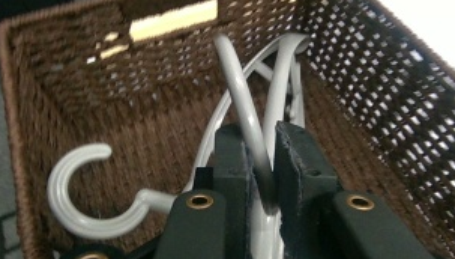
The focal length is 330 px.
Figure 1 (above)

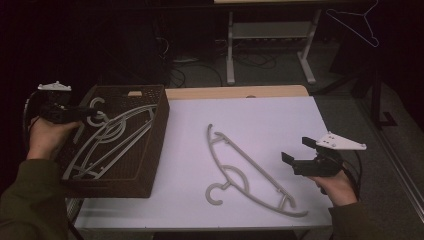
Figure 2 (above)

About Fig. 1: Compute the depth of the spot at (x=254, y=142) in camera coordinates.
Looking through the camera, the spot at (x=254, y=142) is about 9.5 cm away.

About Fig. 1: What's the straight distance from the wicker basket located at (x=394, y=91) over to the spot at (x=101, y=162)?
The actual distance between the wicker basket located at (x=394, y=91) and the spot at (x=101, y=162) is close to 25.8 cm.

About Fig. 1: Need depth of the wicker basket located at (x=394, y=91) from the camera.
The depth of the wicker basket located at (x=394, y=91) is 25.8 cm.

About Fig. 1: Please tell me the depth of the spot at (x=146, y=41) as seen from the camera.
The spot at (x=146, y=41) sits 28.4 cm from the camera.

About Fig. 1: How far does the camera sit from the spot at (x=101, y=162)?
The distance from the camera to the spot at (x=101, y=162) is 29.6 cm.

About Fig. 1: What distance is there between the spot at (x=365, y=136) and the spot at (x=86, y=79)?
A straight line from the spot at (x=365, y=136) to the spot at (x=86, y=79) would be 26.2 cm long.

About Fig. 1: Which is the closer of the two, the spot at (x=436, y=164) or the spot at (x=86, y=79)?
Between the spot at (x=436, y=164) and the spot at (x=86, y=79), the one closer to the camera is the spot at (x=436, y=164).

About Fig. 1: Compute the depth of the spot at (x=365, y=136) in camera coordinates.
The spot at (x=365, y=136) sits 31.1 cm from the camera.

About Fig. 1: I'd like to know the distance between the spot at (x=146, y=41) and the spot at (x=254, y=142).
The estimated distance from the spot at (x=254, y=142) to the spot at (x=146, y=41) is 22.0 cm.

